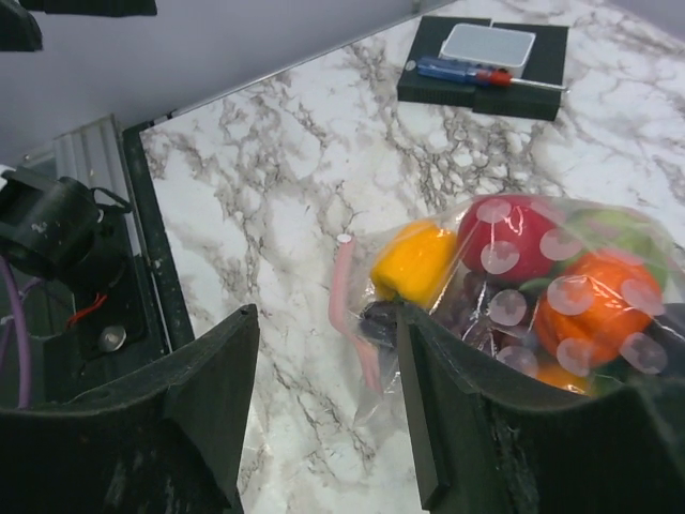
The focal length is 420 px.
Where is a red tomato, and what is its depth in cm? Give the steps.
Location: (503, 229)
Edge pixels: (458, 239), (562, 239)
Size in the image = 562 - 458 = 104 px
Real size: about 7.6 cm
Distance from the camera = focal length * real size / size in the image = 420 * 7.6 / 104 = 30.7 cm
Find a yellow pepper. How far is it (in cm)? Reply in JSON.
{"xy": [412, 268], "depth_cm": 36.2}
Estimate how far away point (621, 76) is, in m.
0.54
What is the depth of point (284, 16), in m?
0.63
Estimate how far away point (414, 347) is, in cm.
11.2
